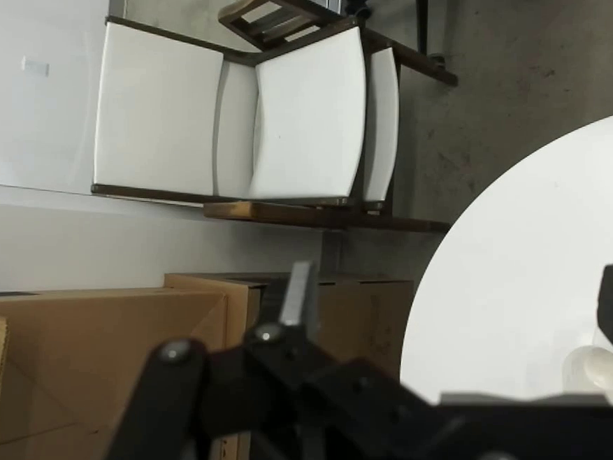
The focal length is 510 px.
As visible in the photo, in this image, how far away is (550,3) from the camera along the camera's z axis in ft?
5.901

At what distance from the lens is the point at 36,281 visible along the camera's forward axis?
3.985 feet

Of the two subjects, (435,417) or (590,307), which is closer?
(435,417)

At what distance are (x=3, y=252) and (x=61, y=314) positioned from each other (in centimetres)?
27.2

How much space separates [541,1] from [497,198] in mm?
1349

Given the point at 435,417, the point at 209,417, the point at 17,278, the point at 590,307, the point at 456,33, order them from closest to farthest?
the point at 435,417
the point at 209,417
the point at 590,307
the point at 17,278
the point at 456,33

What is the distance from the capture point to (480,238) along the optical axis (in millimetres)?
882

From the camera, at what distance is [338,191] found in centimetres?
157.5

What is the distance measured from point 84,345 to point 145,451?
1.063 meters

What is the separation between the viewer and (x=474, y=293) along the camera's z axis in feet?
2.877

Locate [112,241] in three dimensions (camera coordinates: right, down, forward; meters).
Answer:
(-0.484, 0.029, 1.353)

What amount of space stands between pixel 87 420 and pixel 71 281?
1.164ft

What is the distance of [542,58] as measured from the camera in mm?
1805

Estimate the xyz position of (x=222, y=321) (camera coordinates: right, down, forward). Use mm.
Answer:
(-199, 220, 1264)

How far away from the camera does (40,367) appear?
39.16 inches

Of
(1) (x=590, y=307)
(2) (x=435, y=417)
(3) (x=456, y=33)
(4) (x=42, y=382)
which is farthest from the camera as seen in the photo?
(3) (x=456, y=33)

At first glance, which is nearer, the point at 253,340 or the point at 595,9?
the point at 253,340

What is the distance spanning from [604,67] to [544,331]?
1.293 m

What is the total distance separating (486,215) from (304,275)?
2.622 feet

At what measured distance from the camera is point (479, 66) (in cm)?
198.0

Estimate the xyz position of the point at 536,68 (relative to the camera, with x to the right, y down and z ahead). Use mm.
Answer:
(848, -596, 1816)

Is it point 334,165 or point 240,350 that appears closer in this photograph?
point 240,350

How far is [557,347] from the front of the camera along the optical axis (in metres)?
0.773
